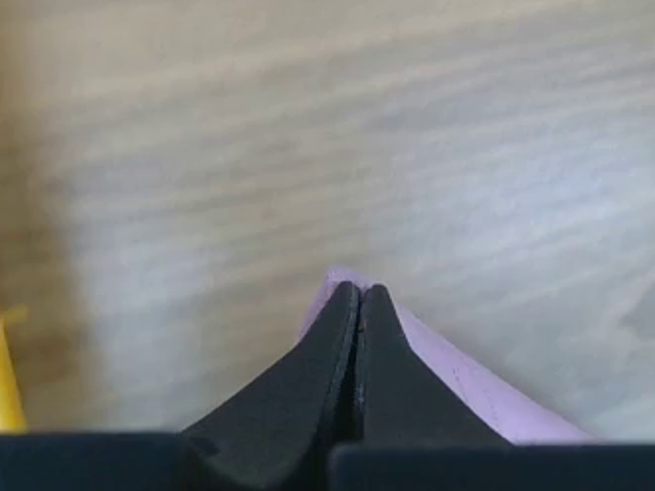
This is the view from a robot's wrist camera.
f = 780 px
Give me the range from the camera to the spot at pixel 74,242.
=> About 27.6 centimeters.
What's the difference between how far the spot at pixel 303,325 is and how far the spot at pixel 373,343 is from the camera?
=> About 17.3 centimeters.
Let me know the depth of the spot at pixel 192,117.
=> About 28.0 centimeters.
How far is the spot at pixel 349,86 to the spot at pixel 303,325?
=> About 8.9 centimeters.
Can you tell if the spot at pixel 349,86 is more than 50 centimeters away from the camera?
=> No.
